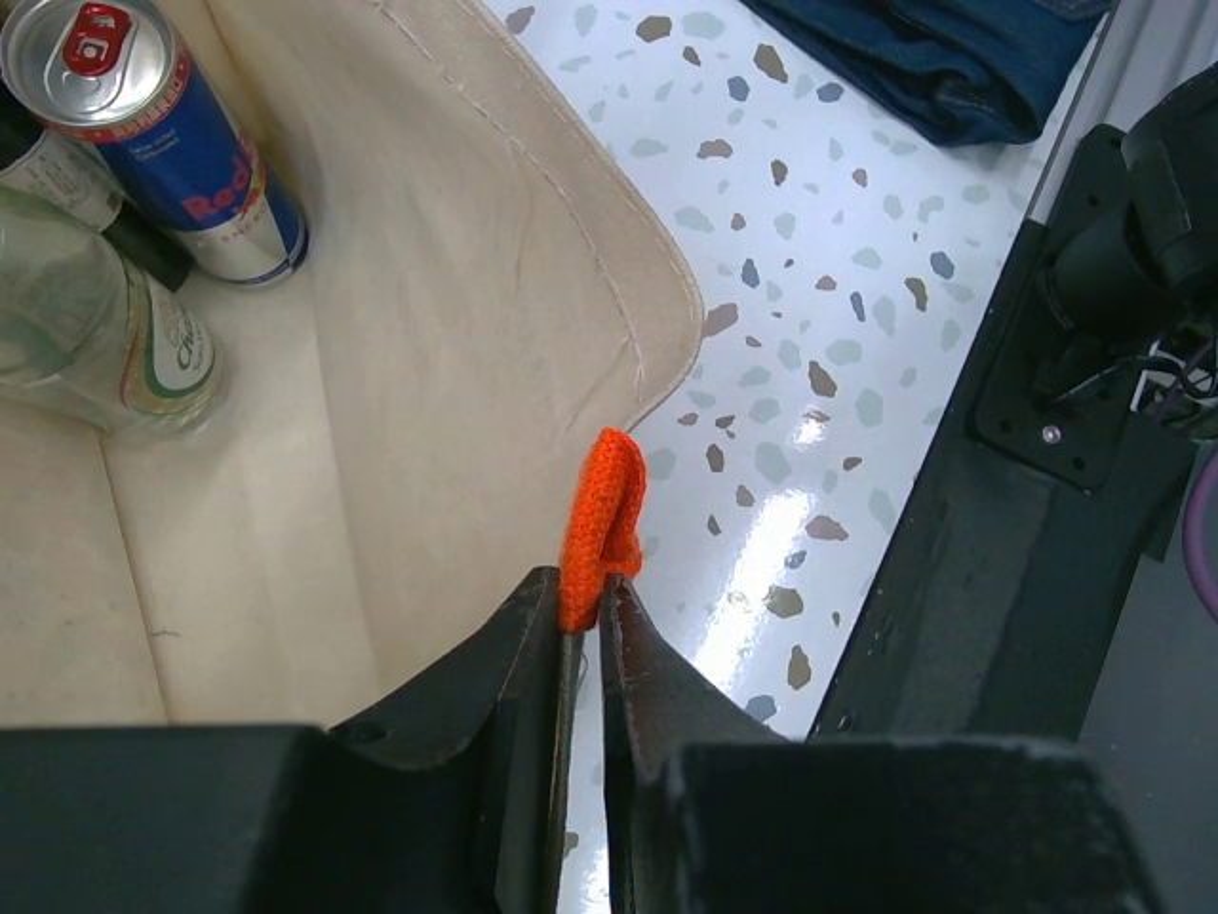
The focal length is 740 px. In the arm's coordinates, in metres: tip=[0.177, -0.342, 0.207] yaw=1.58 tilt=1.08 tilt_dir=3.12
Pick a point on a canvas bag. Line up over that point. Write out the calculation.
Canvas bag: at (491, 303)
Where the gripper would land: (580, 585)
Gap right in the picture ≈ -0.027 m
Gap up in the picture ≈ 0.089 m
Picture right, in the arm's axes = (cos(yaw), sin(yaw)) = (cos(1.58), sin(1.58)) = (-0.009, 1.000)
Picture up, in the arm's axes = (-sin(yaw), cos(yaw)) = (-1.000, -0.009)
Move = gap right × picture right + gap up × picture up = -0.027 × (-0.009, 1.000) + 0.089 × (-1.000, -0.009) = (-0.089, -0.028) m
Target = tip + move = (0.177, -0.342) + (-0.089, -0.028) = (0.088, -0.370) m
Distance to move = √((-0.089)² + (-0.028)²) = 0.093 m
Lined up to begin with (within 0.02 m)? 0.093 ≥ 0.02, so no
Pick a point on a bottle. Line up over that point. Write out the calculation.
Bottle: at (99, 347)
Where the gripper would land: (580, 585)
Gap right in the picture ≈ -0.165 m
Gap up in the picture ≈ 0.088 m
Picture right, in the arm's axes = (cos(yaw), sin(yaw)) = (cos(1.58), sin(1.58)) = (-0.009, 1.000)
Picture up, in the arm's axes = (-sin(yaw), cos(yaw)) = (-1.000, -0.009)
Move = gap right × picture right + gap up × picture up = -0.165 × (-0.009, 1.000) + 0.088 × (-1.000, -0.009) = (-0.087, -0.166) m
Target = tip + move = (0.177, -0.342) + (-0.087, -0.166) = (0.090, -0.508) m
Distance to move = √((-0.087)² + (-0.166)²) = 0.187 m
Lined up to begin with (within 0.02 m)? 0.187 ≥ 0.02, so no
